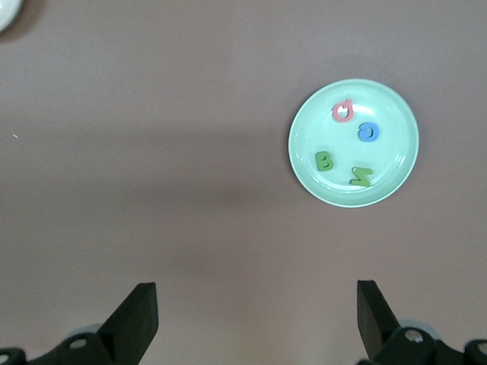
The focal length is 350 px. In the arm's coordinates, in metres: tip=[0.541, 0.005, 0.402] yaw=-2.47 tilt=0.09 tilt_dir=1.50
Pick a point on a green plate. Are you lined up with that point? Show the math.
Green plate: pixel (353, 133)
Going straight down, the gripper lands at: (285, 155)
Offset right in the image ≈ 0.108 m
Offset up in the image ≈ 0.035 m
Image right, in the arm's axes = (cos(yaw), sin(yaw)) = (cos(-2.47), sin(-2.47)) = (-0.783, -0.622)
Image up, in the arm's axes = (-sin(yaw), cos(yaw)) = (0.622, -0.783)
Move = offset right · image right + offset up · image up = 0.108 · (-0.783, -0.622) + 0.035 · (0.622, -0.783) = (-0.063, -0.095) m
Target = tip + move = (0.541, 0.005) + (-0.063, -0.095) = (0.478, -0.090) m
Distance to move = √((-0.063)² + (-0.095)²) = 0.114 m
Lined up (within 0.02 m)? 0.114 ≥ 0.02, so no
